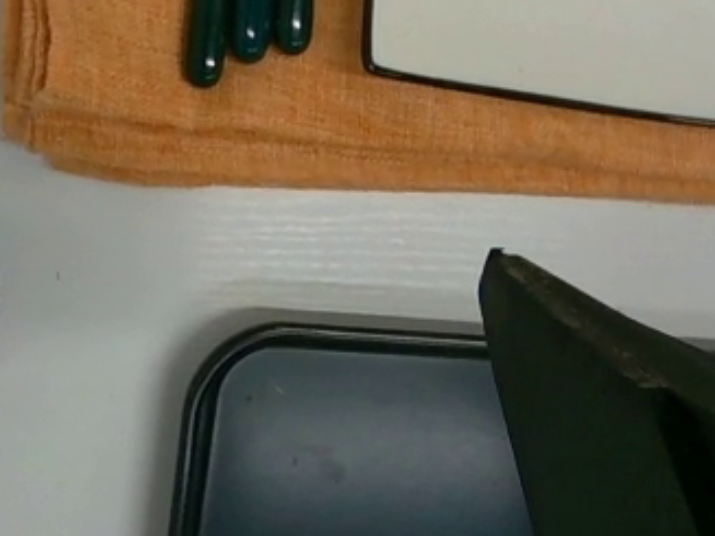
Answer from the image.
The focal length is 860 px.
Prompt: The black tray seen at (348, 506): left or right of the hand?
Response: Right, judging by the image.

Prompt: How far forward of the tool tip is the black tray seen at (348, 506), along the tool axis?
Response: Approximately 4.0 cm.

